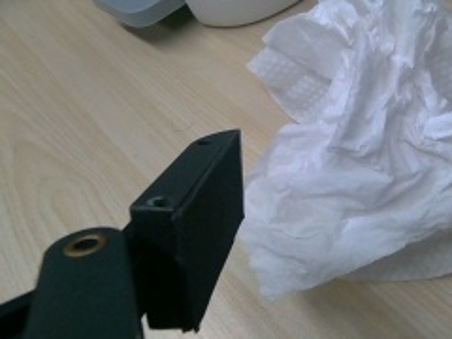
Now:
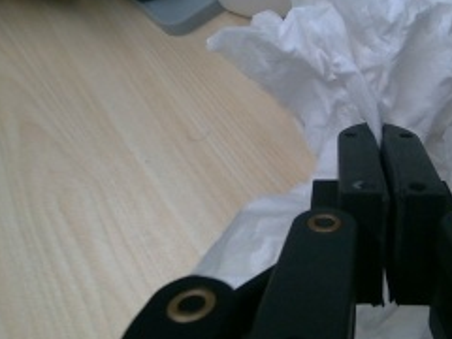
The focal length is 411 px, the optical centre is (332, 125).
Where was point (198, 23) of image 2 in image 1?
[177, 38]
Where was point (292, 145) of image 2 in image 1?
[272, 120]
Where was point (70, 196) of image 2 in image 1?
[63, 197]
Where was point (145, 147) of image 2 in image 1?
[134, 144]
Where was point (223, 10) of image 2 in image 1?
[199, 25]
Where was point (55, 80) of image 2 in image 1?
[47, 104]
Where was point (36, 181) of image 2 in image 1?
[30, 189]
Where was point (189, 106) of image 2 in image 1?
[173, 104]
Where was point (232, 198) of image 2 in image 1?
hidden
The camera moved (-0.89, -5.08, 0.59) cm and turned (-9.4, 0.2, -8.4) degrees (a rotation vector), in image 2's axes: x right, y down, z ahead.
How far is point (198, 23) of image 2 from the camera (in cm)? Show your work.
Same point in image 1: (177, 38)
Lens distortion: small
With the camera's turn undone = (177, 38) rotated by (9.4, -0.2, 8.4) degrees = (187, -59)
Parallax in y = -59 - 23 = -82 px
Pixels from centre = -59 - 125 = -184 px
Depth = (focal length * move down - pixels from centre * move ahead) / parallax = (411 * (-5.08) - (-184) * 0.59) / (-82) = (-2087.88 - (-108.56)) / (-82) = -1979.32 / (-82) = 24.1 cm
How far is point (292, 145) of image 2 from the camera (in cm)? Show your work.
Same point in image 1: (272, 120)
Lens distortion: small
With the camera's turn undone = (272, 120) rotated by (9.4, -0.2, 8.4) degrees = (276, 43)
Parallax in y = 43 - 145 = -102 px
Pixels from centre = 43 - 125 = -82 px
Depth = (focal length * move down - pixels from centre * move ahead) / parallax = (411 * (-5.08) - (-82) * 0.59) / (-102) = (-2087.88 - (-48.38)) / (-102) = -2039.5 / (-102) = 20.0 cm
